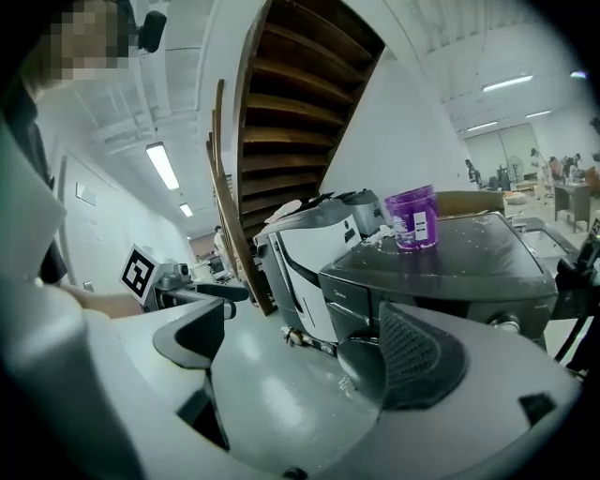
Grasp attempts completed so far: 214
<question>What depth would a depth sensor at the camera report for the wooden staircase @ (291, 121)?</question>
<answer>1088 millimeters</answer>
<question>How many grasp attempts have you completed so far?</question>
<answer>I have completed 214 grasp attempts so far.</answer>
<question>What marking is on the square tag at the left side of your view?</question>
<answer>A black and white fiducial pattern</answer>
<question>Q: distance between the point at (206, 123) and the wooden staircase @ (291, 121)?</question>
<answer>981 millimeters</answer>
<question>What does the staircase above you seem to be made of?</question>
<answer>The staircase seems to be made of dark brown wood.</answer>
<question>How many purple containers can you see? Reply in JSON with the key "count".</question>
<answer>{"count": 1}</answer>
